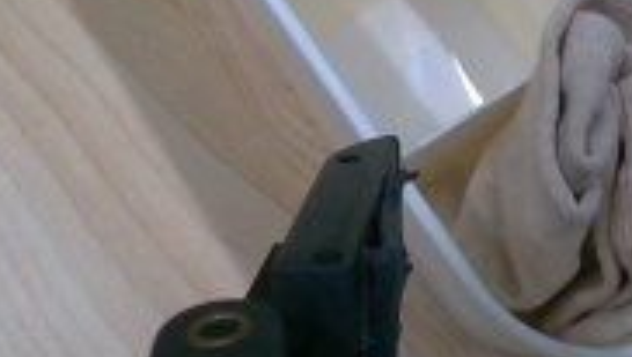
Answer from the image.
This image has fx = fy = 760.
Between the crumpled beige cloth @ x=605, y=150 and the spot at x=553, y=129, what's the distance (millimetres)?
10mm
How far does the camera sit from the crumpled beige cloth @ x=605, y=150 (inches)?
5.1in
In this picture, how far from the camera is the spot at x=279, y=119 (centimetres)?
21.9cm
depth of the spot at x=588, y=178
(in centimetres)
13.1cm
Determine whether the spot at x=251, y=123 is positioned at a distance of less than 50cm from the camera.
yes
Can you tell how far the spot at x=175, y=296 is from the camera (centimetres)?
20.8cm
